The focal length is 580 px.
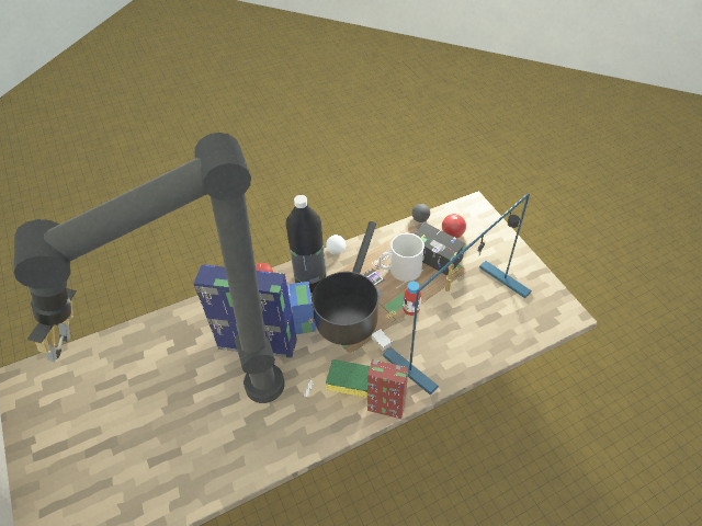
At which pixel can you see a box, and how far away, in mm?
[439,247], 1619 mm

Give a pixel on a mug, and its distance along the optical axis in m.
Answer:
(405,264), 1.578 m

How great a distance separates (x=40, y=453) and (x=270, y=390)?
1.694 ft

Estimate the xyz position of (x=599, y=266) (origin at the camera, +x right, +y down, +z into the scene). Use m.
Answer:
(1.068, 0.017, 2.442)

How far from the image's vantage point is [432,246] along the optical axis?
1.622 m

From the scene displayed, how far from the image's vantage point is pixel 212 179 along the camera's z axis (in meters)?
0.884

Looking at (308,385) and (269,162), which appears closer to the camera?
(308,385)

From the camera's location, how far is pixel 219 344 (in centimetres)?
149.3

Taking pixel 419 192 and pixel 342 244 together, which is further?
pixel 419 192

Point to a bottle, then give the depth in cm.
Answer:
(306, 243), 146.6 cm

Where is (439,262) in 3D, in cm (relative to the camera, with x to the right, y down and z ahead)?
(24.8, -0.2, 162.5)

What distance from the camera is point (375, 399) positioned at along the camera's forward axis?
4.368 feet

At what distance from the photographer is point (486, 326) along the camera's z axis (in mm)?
1531

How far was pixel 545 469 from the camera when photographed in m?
1.896

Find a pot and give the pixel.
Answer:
(347, 301)

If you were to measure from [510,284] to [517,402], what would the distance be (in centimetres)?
64.8

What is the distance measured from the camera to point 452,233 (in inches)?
66.74

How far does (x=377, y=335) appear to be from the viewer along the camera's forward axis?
150.0cm

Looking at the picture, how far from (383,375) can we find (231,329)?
40.2 centimetres

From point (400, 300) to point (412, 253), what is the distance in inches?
6.13

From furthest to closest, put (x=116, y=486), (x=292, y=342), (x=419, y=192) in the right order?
1. (x=419, y=192)
2. (x=292, y=342)
3. (x=116, y=486)
